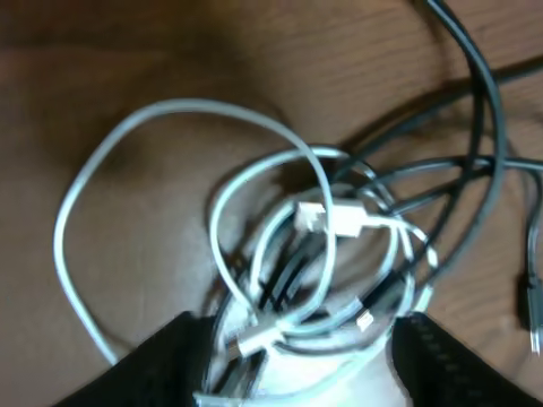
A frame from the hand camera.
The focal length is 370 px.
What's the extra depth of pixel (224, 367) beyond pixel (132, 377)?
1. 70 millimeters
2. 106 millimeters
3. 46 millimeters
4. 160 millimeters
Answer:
2
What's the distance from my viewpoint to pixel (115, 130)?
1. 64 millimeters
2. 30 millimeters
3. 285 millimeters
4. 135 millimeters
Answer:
4
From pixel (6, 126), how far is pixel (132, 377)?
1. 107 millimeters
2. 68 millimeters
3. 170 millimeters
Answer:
1
